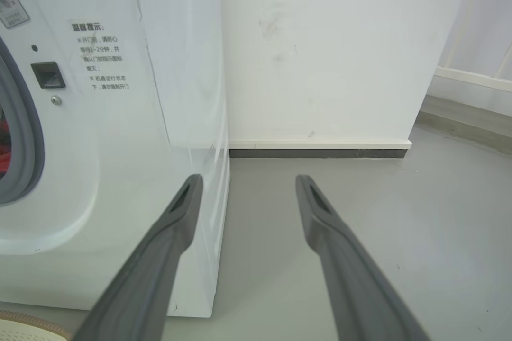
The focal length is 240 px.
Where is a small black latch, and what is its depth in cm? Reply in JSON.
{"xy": [47, 72], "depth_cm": 19.7}
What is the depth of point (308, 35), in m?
0.683
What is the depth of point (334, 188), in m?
0.792
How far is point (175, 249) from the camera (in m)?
0.077
